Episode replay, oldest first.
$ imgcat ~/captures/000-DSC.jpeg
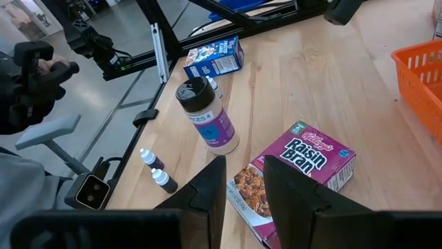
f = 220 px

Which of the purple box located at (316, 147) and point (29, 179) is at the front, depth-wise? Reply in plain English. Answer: The purple box located at (316, 147), by the look of it.
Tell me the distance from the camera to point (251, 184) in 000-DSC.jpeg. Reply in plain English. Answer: Looks like 22.9 cm.
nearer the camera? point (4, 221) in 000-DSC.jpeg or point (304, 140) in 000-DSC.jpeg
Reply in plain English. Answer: Point (304, 140) in 000-DSC.jpeg is nearer.
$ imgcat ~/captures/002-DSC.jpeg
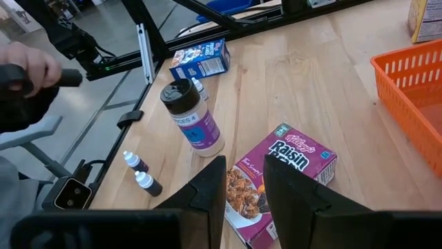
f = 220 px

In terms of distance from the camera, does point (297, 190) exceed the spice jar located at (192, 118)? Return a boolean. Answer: False
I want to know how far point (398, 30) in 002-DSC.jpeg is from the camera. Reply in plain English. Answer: Approximately 37.3 cm.
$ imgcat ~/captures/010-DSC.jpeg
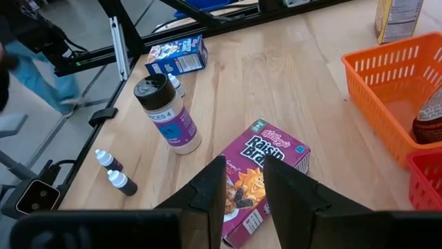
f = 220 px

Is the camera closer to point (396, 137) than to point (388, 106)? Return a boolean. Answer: True
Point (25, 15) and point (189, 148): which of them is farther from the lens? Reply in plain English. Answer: Point (25, 15) is the more distant one.
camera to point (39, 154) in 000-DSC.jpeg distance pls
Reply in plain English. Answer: Somewhere near 201.0 cm.
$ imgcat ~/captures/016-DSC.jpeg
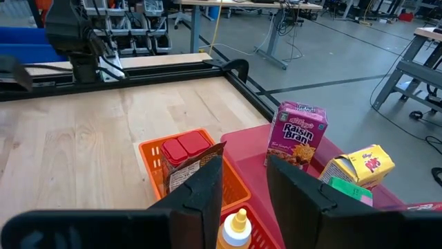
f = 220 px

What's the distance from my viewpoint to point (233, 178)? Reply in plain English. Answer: Looks like 31.5 cm.
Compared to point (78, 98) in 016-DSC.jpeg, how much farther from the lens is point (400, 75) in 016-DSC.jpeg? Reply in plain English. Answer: About 166.5 cm further away.
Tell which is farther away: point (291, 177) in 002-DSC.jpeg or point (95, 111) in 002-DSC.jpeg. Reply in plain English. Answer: I think point (95, 111) in 002-DSC.jpeg.
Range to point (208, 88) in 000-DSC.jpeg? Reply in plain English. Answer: Roughly 26.6 cm.
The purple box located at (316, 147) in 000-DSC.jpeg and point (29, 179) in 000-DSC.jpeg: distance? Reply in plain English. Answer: They're about 80.5 cm apart.
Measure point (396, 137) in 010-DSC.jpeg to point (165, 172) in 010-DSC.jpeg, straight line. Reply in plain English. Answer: About 26.7 cm.
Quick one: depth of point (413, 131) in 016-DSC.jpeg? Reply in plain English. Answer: Looks like 214.4 cm.
